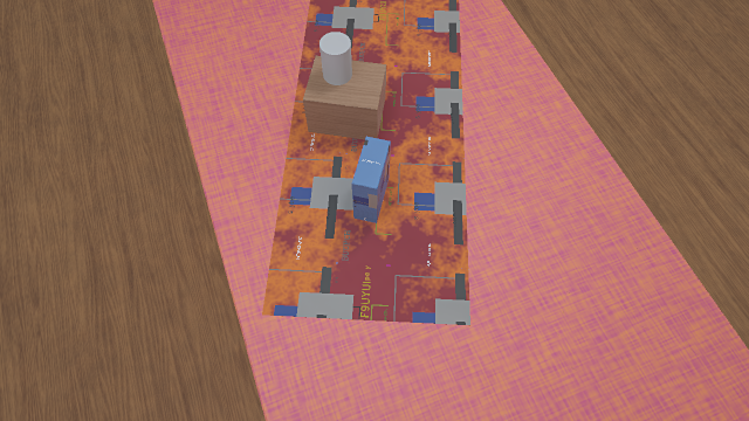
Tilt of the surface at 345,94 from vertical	90 degrees
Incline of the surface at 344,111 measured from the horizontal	89 degrees
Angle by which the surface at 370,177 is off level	0 degrees
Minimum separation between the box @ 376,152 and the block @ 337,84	0.06 m
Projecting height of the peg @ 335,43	0.05 m
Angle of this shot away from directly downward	28 degrees
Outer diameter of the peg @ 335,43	0.04 m
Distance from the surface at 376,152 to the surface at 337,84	0.13 m
